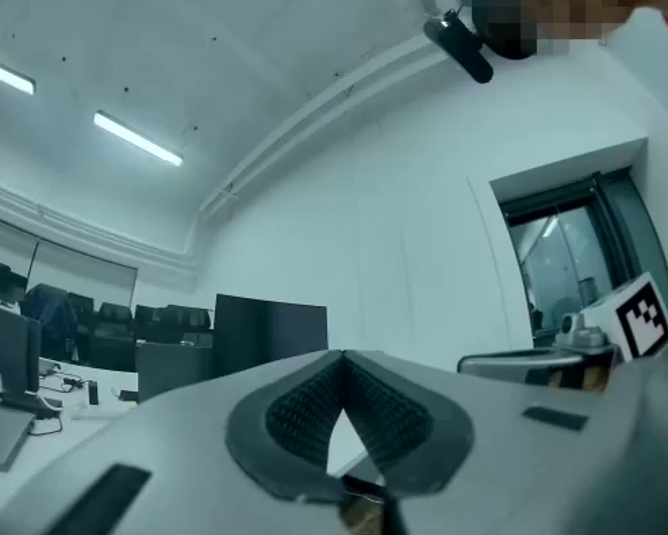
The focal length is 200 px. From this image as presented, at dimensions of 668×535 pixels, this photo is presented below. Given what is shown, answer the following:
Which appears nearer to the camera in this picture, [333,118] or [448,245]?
[448,245]

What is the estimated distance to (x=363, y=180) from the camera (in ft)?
4.930

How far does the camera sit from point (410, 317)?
1086 millimetres

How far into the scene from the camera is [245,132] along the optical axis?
88.18 inches

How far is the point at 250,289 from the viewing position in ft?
7.127

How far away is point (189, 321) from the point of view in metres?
1.340

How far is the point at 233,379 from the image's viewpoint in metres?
0.077

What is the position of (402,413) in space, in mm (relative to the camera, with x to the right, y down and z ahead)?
(25, 55, 67)

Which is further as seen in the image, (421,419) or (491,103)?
(491,103)

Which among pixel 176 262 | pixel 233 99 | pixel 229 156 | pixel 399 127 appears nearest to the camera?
pixel 399 127

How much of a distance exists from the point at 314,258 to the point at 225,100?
220.4 centimetres

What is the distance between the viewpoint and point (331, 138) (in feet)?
6.160

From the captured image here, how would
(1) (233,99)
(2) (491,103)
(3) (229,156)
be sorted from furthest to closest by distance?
(3) (229,156), (1) (233,99), (2) (491,103)

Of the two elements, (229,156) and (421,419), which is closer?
(421,419)

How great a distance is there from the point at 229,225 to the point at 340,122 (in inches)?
88.60

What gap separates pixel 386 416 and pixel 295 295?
1664mm

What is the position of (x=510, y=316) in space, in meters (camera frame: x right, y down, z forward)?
(0.811, 0.244, 0.762)

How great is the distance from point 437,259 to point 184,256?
140.95 inches

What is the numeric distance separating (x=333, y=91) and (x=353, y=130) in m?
0.444

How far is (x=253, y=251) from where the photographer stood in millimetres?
2299

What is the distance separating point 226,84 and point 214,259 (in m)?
2.521

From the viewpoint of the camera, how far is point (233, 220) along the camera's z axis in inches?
115.31

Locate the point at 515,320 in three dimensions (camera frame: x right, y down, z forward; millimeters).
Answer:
(830, 262, 744)
